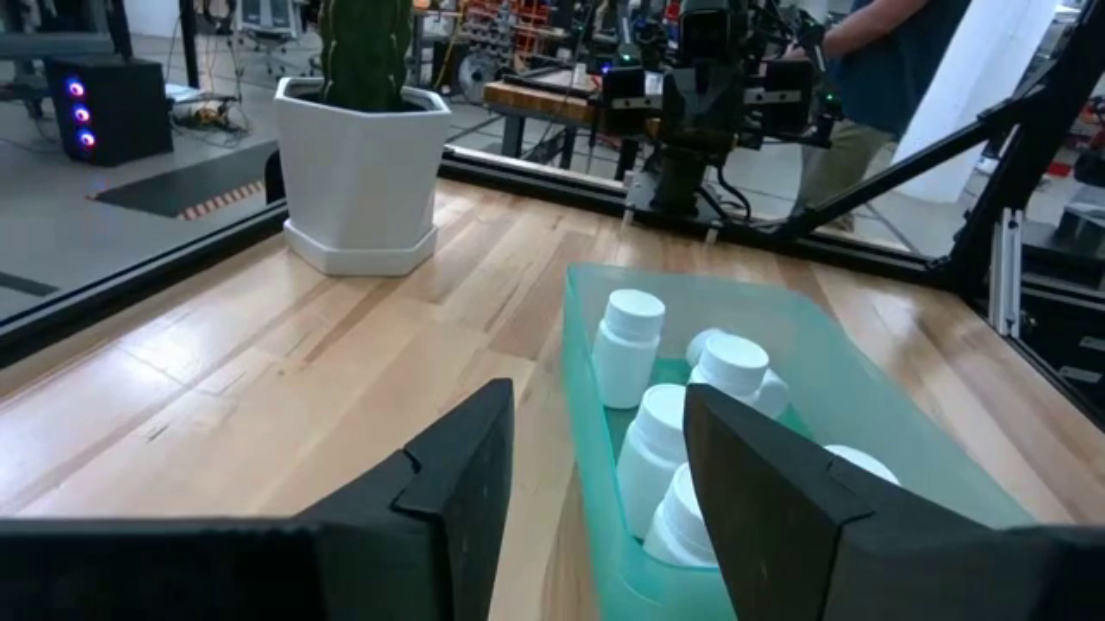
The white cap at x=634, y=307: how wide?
3.6 centimetres wide.
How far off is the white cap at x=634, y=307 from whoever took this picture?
About 34.7 centimetres.
